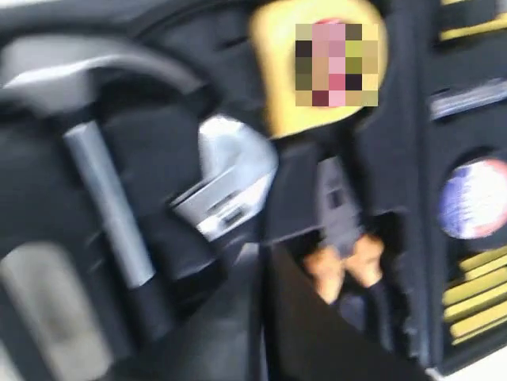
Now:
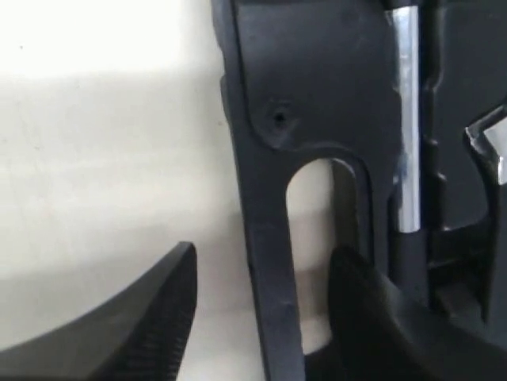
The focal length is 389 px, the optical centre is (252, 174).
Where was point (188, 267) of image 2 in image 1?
on the gripper
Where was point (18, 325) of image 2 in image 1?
out of view
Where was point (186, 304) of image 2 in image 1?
on the gripper
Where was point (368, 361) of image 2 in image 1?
on the gripper
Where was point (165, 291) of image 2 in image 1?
on the gripper
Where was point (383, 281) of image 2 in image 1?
on the gripper
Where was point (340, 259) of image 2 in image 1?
on the gripper
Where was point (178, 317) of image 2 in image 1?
on the gripper
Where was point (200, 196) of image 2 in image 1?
out of view
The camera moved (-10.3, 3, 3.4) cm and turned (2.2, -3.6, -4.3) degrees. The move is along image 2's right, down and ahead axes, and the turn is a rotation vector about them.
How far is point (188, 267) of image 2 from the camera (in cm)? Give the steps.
Match in image 1: it moves with the camera, so can't triangulate
Estimated depth ≈ 10.7 cm
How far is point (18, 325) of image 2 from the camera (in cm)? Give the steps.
Match in image 1: out of view, so can't triangulate
Estimated depth ≈ 13.0 cm
